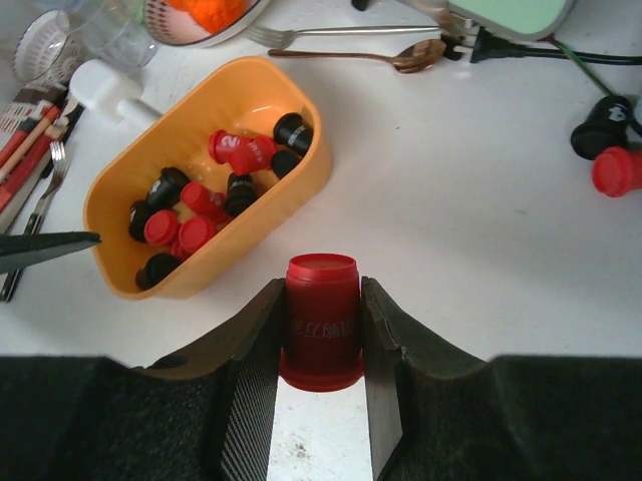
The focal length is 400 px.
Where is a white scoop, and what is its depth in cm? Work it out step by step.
Location: (101, 87)
Edges: (104, 114), (128, 77)
Apparent size = sqrt((128 - 104)**2 + (114 - 77)**2) = 44 px
Physical size ~ 5.7 cm
Depth = focal length * physical size / apparent size = 400 * 5.7 / 44 = 51.8 cm
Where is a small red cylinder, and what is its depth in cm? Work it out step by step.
Location: (322, 361)
Edges: (287, 322), (358, 322)
Apparent size = 358 - 287 = 71 px
Physical size ~ 2.4 cm
Depth = focal length * physical size / apparent size = 400 * 2.4 / 71 = 13.5 cm
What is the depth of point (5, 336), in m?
0.470
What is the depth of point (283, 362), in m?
0.136
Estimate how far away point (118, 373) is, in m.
0.040
